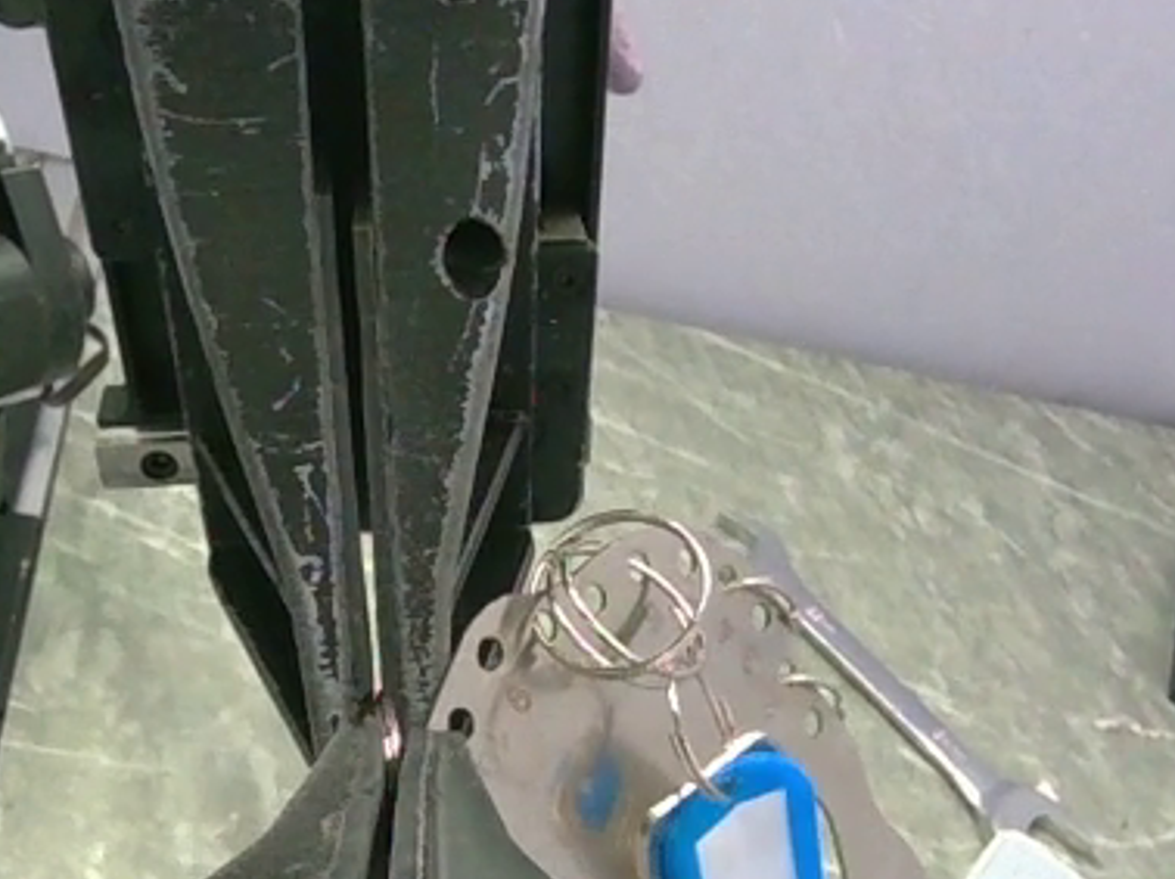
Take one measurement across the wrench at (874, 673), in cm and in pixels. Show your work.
Real span ≈ 20.0 cm
Opposite edges: (715, 521), (1036, 828)
Apparent span = √((1036 − 715)² + (828 − 521)²) = 444 px
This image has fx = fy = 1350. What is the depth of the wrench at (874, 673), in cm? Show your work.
Depth = focal length × real span / apparent span = 1350 × 20.0 / 444 = 60.8 cm
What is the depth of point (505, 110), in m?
0.158
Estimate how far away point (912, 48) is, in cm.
70.8
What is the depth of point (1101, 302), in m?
0.839
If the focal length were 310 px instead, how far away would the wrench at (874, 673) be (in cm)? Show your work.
Depth = focal length × real span / apparent span = 310 × 20.0 / 444 = 14.0 cm
